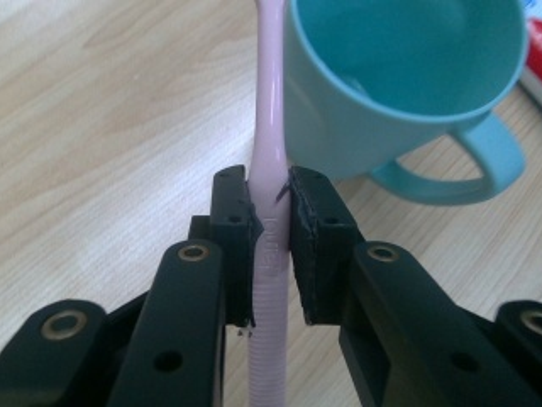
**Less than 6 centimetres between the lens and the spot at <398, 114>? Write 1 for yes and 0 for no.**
0

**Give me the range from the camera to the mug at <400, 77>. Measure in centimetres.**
20.4 centimetres

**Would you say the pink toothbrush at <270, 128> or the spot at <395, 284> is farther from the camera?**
the pink toothbrush at <270, 128>

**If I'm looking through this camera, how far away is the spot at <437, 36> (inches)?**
6.9 inches

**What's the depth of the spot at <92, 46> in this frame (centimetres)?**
21.9 centimetres

